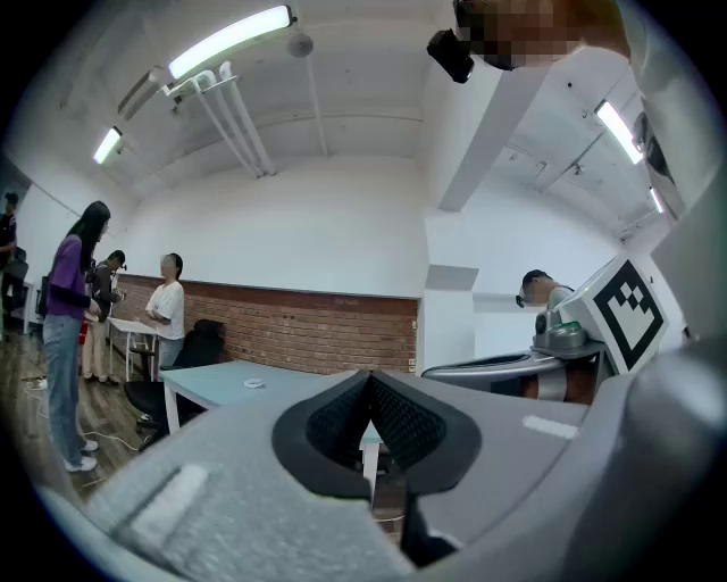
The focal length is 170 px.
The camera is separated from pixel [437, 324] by 3.9 ft.
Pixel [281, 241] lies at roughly 4.6 ft from the camera.
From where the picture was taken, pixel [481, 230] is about 4.6 ft away.
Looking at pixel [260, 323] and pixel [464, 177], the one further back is pixel [260, 323].
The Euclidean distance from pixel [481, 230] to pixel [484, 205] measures 1.2 ft.
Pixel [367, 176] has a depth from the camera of 5.2 ft.
